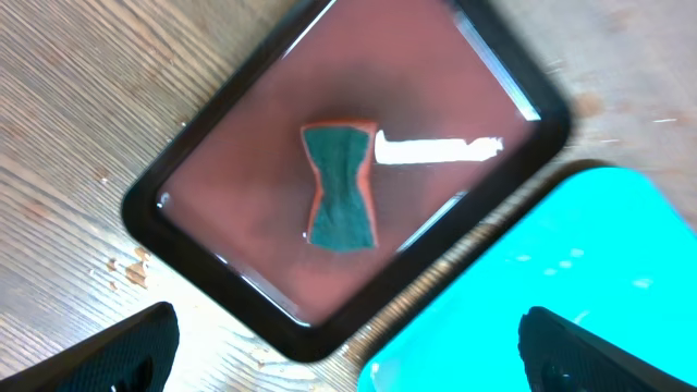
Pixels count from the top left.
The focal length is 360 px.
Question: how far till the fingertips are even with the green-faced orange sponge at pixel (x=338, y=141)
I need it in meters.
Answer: About 0.156 meters

